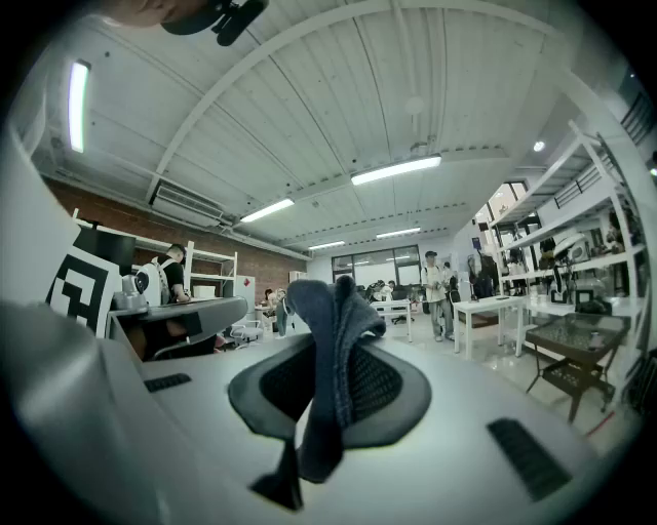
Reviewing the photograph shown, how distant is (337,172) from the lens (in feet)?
7.446

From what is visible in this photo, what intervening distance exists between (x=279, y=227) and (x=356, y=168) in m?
2.755

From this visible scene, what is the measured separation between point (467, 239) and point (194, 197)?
25.447 ft

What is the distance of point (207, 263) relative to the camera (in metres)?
2.957

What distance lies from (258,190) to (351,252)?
4168mm

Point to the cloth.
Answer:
[334, 342]

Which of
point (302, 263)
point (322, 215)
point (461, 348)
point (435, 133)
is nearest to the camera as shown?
point (435, 133)

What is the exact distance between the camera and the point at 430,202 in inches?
124.14

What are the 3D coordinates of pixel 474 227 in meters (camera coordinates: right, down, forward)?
(5.261, -1.164, 4.456)

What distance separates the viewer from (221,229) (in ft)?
10.251

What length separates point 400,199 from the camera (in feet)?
10.087

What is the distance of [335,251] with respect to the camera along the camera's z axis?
6.148 m

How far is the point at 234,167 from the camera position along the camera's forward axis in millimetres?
1886

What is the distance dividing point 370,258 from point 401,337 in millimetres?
3232

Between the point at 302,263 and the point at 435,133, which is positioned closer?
the point at 435,133

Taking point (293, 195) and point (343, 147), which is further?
point (293, 195)

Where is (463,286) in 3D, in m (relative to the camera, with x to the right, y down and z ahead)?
(3.950, 0.851, 3.802)

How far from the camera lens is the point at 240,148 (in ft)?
5.189
